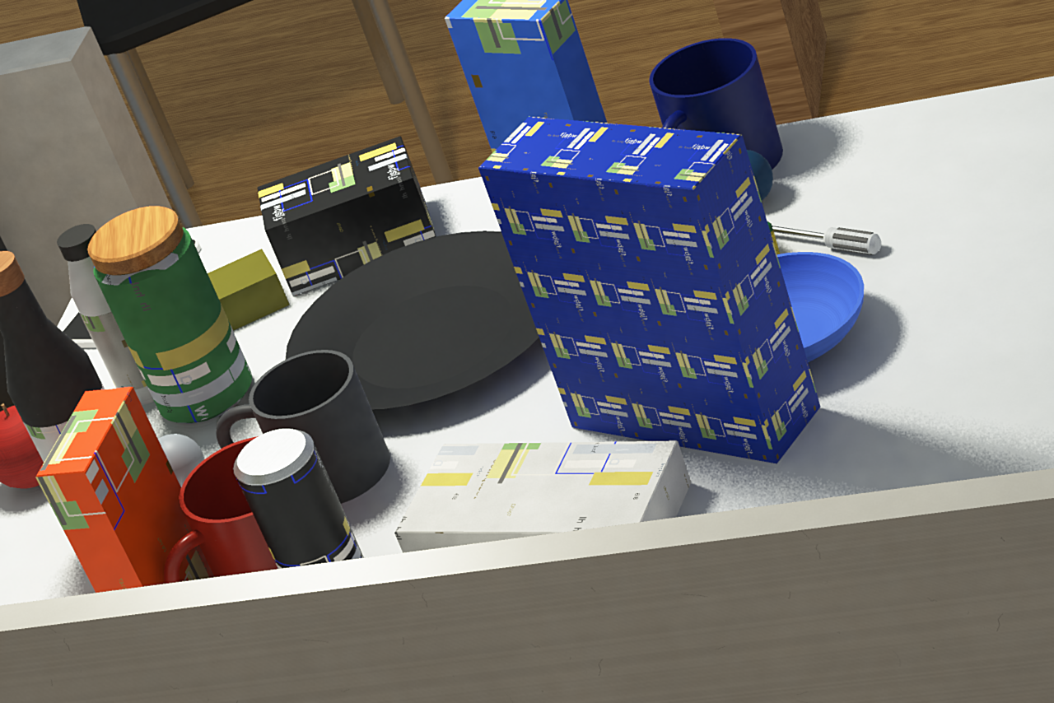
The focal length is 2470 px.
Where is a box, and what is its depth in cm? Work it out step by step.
Pixel: (654, 284)
Endpoints: (602, 123), (696, 449)
Size in pixels = √((696 - 602)² + (449 - 123)²) = 339 px
Physical size ≈ 22.8 cm
Distance = focal length · physical size / size in pixels = 2470 · 22.8 / 339 = 166.1 cm
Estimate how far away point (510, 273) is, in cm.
186.9
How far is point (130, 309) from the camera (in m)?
1.786
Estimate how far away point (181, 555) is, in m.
1.603
